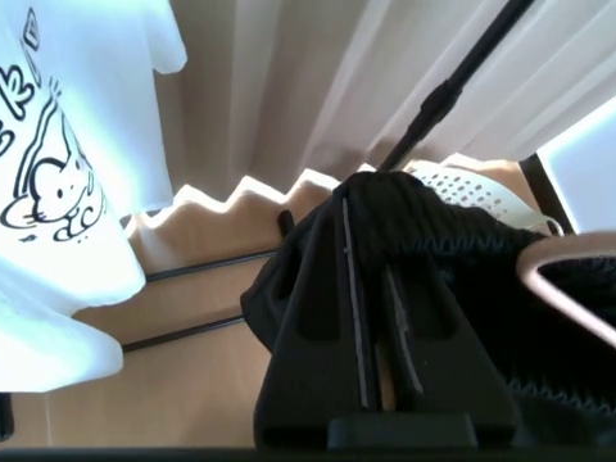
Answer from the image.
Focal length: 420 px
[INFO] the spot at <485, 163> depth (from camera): 156.9 centimetres
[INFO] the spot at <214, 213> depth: 123.0 centimetres
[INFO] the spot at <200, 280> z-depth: 114.2 centimetres
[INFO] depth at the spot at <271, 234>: 124.5 centimetres
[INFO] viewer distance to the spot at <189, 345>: 108.0 centimetres
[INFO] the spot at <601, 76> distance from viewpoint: 111.3 centimetres
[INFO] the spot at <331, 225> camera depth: 11.1 centimetres
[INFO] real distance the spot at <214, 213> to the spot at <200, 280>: 20.5 centimetres
